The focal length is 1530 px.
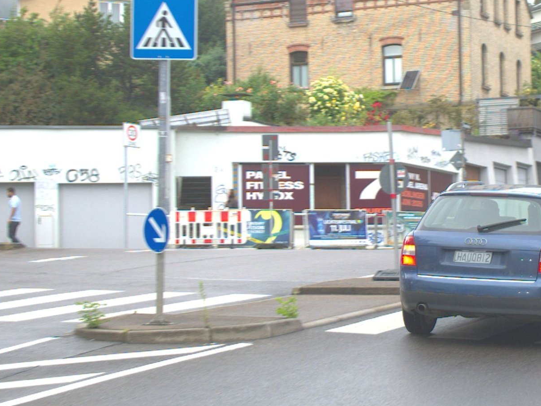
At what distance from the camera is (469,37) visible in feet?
224

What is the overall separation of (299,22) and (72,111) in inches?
1053

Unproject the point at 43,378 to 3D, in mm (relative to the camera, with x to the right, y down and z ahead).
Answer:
(-1686, 1291, 11390)

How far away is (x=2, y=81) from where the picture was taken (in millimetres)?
47606

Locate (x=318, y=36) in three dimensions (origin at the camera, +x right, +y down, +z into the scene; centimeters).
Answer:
(222, -771, 7145)

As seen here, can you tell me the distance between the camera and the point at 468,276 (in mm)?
13154

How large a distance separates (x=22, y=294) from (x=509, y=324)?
7.88 meters

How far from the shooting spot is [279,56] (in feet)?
237

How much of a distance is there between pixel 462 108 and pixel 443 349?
47434 millimetres

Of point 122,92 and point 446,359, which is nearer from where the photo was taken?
point 446,359

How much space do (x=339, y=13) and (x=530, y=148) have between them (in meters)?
17.3

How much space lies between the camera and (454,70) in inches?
2703

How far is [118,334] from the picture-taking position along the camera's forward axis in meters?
13.7

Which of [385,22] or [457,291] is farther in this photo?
[385,22]

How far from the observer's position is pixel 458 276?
43.4 ft

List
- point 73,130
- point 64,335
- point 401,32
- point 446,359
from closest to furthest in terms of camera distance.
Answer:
1. point 446,359
2. point 64,335
3. point 73,130
4. point 401,32

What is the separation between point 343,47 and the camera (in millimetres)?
70939

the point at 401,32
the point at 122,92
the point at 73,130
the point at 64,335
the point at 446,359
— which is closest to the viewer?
the point at 446,359

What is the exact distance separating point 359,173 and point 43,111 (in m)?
10.2

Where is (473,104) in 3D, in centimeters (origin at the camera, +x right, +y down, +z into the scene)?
(905, -438, 6816)

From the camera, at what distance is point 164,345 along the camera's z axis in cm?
1371

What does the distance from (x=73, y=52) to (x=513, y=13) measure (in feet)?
103

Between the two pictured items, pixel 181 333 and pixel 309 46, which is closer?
pixel 181 333
